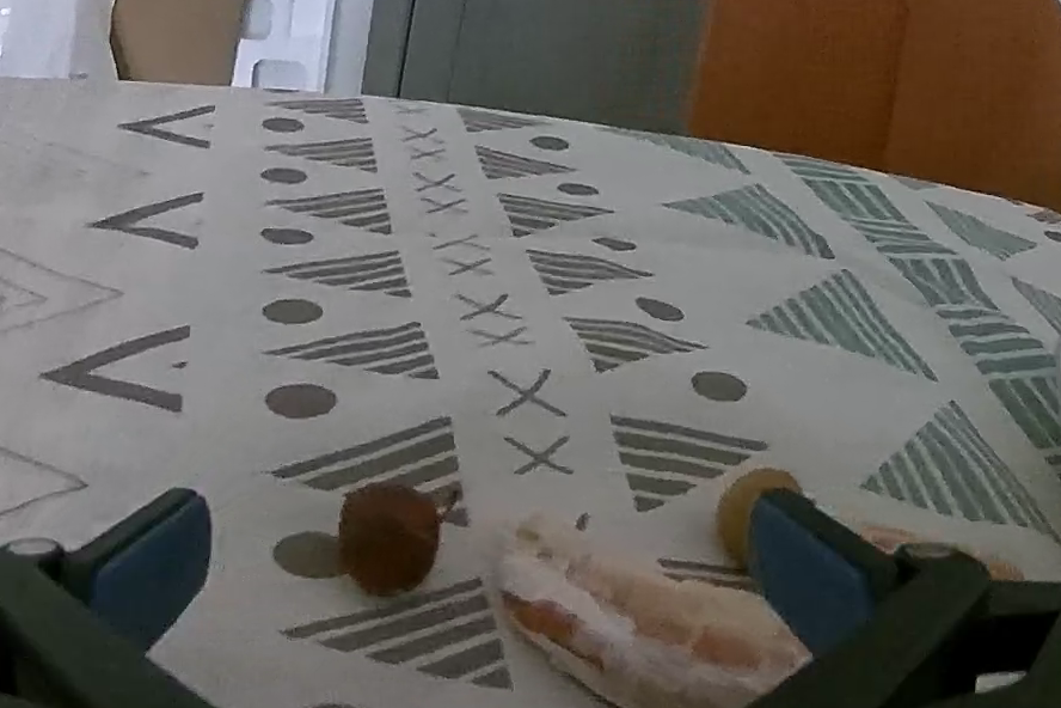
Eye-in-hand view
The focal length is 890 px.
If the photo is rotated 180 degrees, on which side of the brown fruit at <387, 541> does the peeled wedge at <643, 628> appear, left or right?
Left
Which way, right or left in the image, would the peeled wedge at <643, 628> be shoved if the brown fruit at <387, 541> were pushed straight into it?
Right
